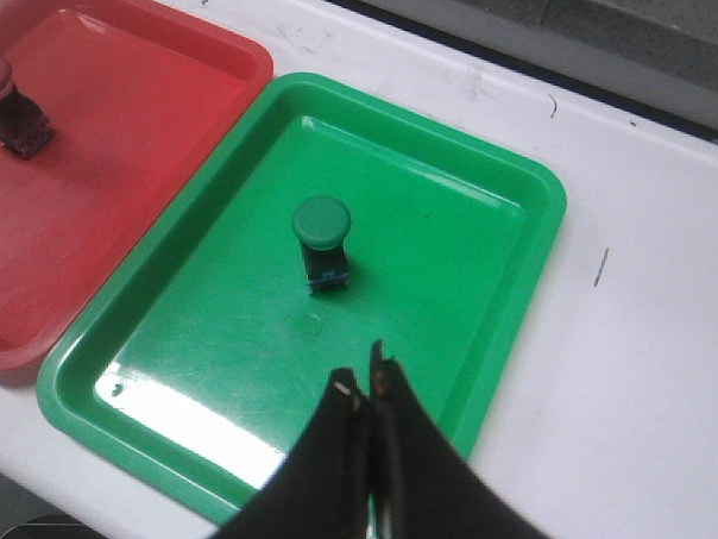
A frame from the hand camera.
The distance from the camera to the surface at 226,118 comes out to 467 millimetres.
Of the surface at 121,0 and the surface at 692,428, the one nearer the lens is the surface at 692,428.
The depth at the surface at 600,167 is 499 millimetres.
In this image, the depth of the surface at 717,82 is roughly 460 millimetres.
Along the camera's viewing axis, the surface at 221,37 is 510 millimetres out.
The distance between the lens and the surface at 520,8 is 488 millimetres.
